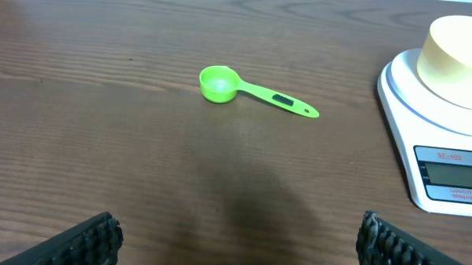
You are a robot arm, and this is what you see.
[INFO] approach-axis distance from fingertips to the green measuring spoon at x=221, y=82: 21.7 centimeters
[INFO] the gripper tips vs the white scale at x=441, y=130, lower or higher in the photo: Lower
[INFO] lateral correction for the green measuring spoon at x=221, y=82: Left: 2.3 centimeters
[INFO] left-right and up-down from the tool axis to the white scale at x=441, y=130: Right: 20.5 centimeters and down: 3.2 centimeters
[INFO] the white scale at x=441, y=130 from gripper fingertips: 26.6 centimeters
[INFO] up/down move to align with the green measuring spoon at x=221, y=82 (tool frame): Up: 0.5 centimeters
